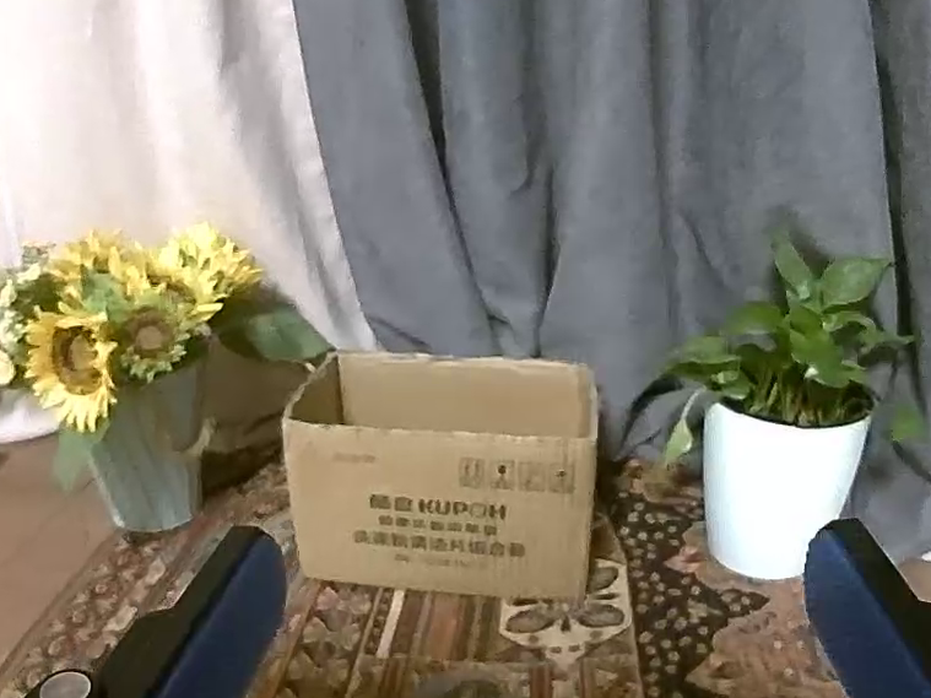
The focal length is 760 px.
Starting from the centre of the picture, which direction leads toward the white potted plant, left or right?
right
Which direction of camera yaw, left or right, would take the white potted plant farther from the middle of the image?
left
